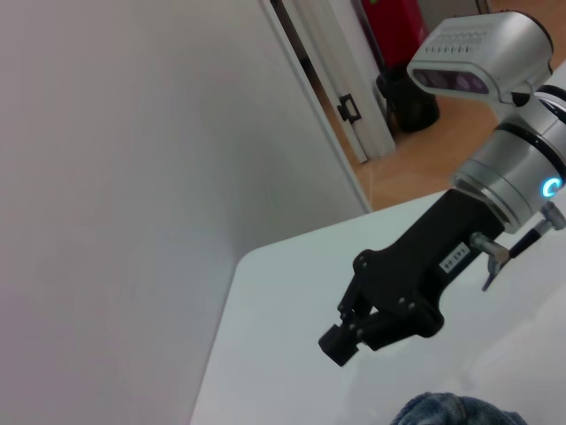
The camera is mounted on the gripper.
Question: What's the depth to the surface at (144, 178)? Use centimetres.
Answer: 57.4 cm

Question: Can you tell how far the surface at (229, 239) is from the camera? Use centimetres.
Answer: 70.9 cm

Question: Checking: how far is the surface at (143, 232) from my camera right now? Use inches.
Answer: 21.5 in

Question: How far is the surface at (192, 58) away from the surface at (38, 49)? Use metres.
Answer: 0.298 m

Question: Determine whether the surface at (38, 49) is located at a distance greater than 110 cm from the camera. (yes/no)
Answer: no

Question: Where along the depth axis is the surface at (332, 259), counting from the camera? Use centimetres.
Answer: 61.0 cm

